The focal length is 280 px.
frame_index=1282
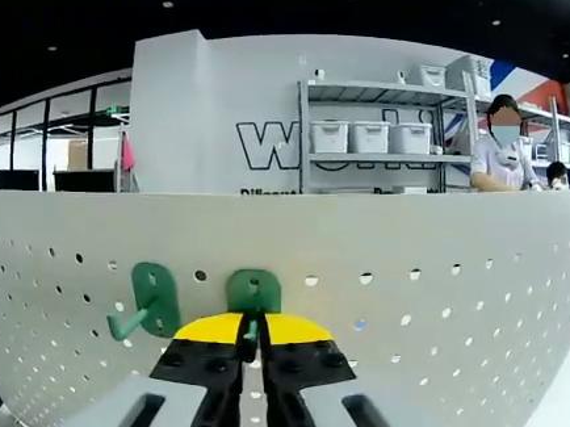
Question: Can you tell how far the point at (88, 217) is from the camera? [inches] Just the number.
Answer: 4.7

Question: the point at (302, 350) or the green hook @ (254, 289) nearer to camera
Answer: point at (302, 350)

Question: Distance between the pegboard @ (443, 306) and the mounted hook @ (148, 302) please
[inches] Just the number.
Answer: 6.1

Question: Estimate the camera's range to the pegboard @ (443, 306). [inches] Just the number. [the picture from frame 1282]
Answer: 5.0

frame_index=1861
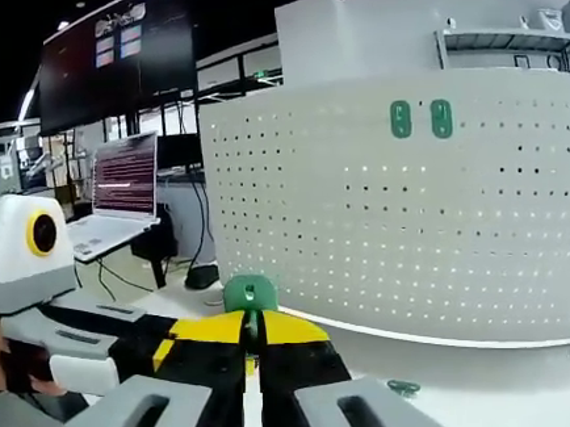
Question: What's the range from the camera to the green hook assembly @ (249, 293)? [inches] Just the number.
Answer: 5.2

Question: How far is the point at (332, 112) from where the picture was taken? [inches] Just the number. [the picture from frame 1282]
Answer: 96.7

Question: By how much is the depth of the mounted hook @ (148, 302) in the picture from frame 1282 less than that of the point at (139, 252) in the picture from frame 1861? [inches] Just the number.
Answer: 94.4

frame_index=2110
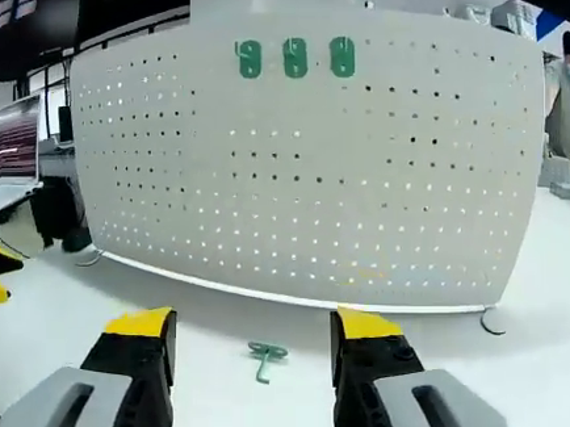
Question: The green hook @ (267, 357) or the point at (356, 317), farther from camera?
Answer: green hook @ (267, 357)

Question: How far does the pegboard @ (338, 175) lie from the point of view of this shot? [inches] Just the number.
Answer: 11.9

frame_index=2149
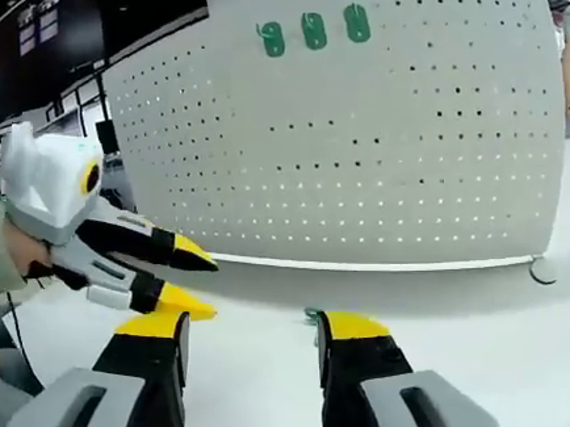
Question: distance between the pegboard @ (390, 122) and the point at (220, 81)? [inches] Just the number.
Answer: 8.8

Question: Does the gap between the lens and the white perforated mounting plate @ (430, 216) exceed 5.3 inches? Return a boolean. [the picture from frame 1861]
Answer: true

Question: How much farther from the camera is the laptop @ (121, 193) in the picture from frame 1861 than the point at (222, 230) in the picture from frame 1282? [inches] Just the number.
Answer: 23.6

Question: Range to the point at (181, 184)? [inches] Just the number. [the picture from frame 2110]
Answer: 13.8

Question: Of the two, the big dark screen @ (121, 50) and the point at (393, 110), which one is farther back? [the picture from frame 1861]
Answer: big dark screen @ (121, 50)

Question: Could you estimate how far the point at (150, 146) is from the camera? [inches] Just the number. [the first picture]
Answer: 91.9

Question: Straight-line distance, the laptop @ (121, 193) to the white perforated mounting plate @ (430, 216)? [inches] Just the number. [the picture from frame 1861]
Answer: 30.6

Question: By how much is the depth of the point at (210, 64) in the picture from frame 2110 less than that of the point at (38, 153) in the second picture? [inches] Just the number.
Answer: 128.0

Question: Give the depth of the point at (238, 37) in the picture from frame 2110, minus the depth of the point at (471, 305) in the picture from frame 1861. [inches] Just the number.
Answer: -1.7

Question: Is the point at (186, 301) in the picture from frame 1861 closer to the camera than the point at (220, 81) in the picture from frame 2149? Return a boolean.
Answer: false

